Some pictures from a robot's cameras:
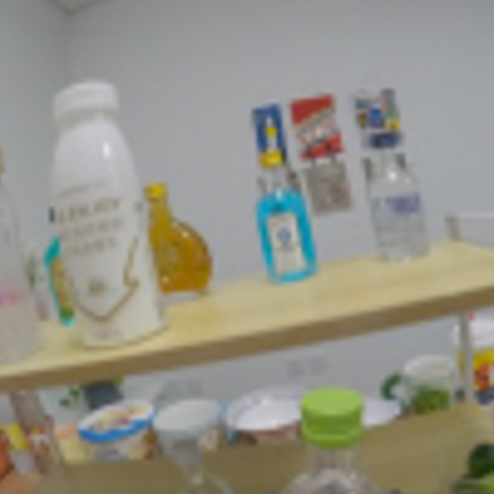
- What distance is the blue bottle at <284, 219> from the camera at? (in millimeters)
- The blue bottle at <284, 219> lies at roughly 306 millimeters from the camera.
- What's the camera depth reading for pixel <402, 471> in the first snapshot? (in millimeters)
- Seen from the camera, pixel <402, 471> in the first snapshot lies at a depth of 297 millimeters.
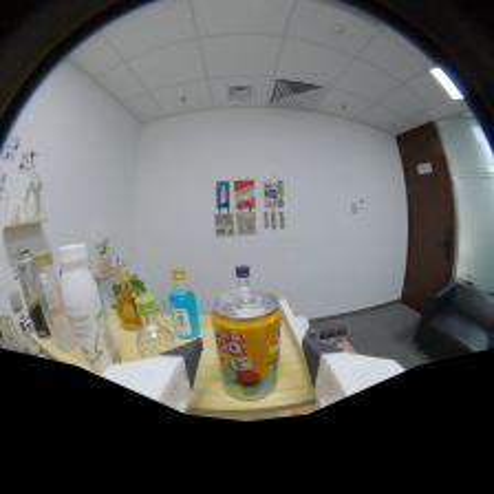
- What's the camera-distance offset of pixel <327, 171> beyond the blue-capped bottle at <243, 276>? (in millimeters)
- Along the optical axis, pixel <327, 171> is offset behind the blue-capped bottle at <243, 276> by 1654 millimeters.
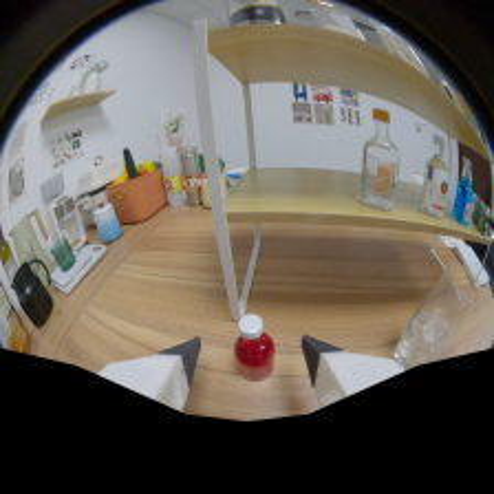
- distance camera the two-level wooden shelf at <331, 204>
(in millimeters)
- Measured from the camera, the two-level wooden shelf at <331, 204> is 160 millimeters away.
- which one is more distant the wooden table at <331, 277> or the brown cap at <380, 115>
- In this photo, of the wooden table at <331, 277> and the brown cap at <380, 115>, the more distant one is the wooden table.
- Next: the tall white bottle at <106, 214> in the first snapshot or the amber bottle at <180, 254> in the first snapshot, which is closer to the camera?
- Of the tall white bottle at <106, 214> in the first snapshot and the amber bottle at <180, 254> in the first snapshot, nearest the camera position is the tall white bottle.
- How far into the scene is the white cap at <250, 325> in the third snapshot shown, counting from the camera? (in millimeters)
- In camera coordinates, the white cap at <250, 325> in the third snapshot shown has a depth of 134 millimeters.
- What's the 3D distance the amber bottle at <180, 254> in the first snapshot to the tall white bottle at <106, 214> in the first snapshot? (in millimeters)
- Between the amber bottle at <180, 254> in the first snapshot and the tall white bottle at <106, 214> in the first snapshot, the distance is 117 millimeters.
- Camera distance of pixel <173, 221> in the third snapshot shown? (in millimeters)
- Pixel <173, 221> in the third snapshot shown lies at roughly 547 millimeters from the camera.
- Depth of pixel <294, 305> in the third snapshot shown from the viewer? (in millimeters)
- From where the picture was taken, pixel <294, 305> in the third snapshot shown is about 264 millimeters away.
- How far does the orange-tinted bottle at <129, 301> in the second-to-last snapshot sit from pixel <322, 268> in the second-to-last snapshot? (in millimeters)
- The orange-tinted bottle at <129, 301> in the second-to-last snapshot lies at a distance from pixel <322, 268> in the second-to-last snapshot of about 2067 millimeters.
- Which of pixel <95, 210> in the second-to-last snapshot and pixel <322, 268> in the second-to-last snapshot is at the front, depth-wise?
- Looking at pixel <95, 210> in the second-to-last snapshot and pixel <322, 268> in the second-to-last snapshot, the camera sits closer to pixel <95, 210> in the second-to-last snapshot.
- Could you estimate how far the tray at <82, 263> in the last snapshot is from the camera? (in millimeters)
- From the lens, the tray at <82, 263> in the last snapshot is about 355 millimeters away.
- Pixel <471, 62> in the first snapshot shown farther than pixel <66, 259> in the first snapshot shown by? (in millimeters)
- Behind pixel <66, 259> in the first snapshot shown, at a greater camera distance, sits pixel <471, 62> in the first snapshot shown, by 1626 millimeters.
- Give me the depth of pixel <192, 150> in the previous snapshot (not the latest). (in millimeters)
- Pixel <192, 150> in the previous snapshot (not the latest) appears at a camera distance of 1815 millimeters.
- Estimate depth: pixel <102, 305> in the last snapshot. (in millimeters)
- Pixel <102, 305> in the last snapshot has a depth from the camera of 273 millimeters.
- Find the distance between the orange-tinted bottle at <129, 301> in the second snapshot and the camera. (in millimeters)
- The distance from the camera to the orange-tinted bottle at <129, 301> in the second snapshot is 242 millimeters.
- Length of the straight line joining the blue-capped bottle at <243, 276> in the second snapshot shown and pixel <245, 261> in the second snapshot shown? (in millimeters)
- The vector from the blue-capped bottle at <243, 276> in the second snapshot shown to pixel <245, 261> in the second snapshot shown has a length of 1740 millimeters.
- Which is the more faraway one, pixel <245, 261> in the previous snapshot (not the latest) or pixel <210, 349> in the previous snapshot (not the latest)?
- Of pixel <245, 261> in the previous snapshot (not the latest) and pixel <210, 349> in the previous snapshot (not the latest), the one farther from the camera is pixel <245, 261> in the previous snapshot (not the latest).
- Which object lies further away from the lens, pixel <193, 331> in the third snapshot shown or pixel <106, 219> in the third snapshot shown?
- Of the two, pixel <193, 331> in the third snapshot shown and pixel <106, 219> in the third snapshot shown, the farther is pixel <106, 219> in the third snapshot shown.
